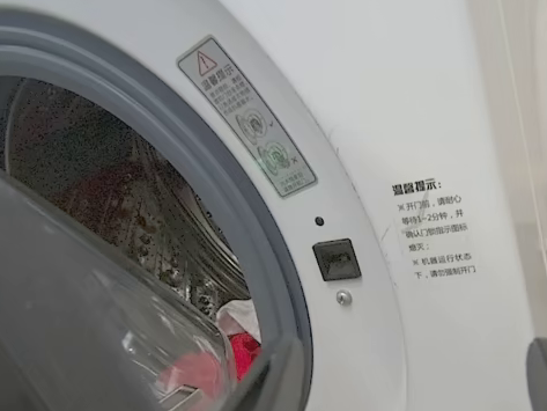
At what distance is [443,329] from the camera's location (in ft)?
0.857

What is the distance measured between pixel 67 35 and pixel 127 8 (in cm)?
4.6

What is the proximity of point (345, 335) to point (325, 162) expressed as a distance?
0.100 meters

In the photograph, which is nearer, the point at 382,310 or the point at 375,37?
the point at 375,37

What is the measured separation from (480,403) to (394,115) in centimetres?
14.8

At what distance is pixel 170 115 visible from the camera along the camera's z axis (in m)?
0.322

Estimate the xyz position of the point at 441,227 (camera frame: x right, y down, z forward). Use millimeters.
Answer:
(73, 9, 244)

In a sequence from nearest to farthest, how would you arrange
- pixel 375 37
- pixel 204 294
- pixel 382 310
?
pixel 375 37, pixel 382 310, pixel 204 294

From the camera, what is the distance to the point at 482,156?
226 mm

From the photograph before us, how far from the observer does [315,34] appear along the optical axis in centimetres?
24.7

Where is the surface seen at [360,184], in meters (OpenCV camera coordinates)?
(0.039, -0.009, 0.258)

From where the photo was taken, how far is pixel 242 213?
322mm

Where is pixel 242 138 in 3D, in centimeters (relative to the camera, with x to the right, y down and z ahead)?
(-1.5, -3.3, 30.6)

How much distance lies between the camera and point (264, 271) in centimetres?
32.8

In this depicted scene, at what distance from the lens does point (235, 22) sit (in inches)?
10.67

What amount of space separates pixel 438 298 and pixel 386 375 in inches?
3.04

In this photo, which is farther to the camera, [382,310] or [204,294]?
[204,294]

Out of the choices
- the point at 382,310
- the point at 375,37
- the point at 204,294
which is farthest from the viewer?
the point at 204,294

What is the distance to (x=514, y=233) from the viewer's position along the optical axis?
0.762 ft

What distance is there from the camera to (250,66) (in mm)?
288

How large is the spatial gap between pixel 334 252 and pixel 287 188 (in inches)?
1.61

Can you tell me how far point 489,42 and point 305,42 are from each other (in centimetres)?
7.4
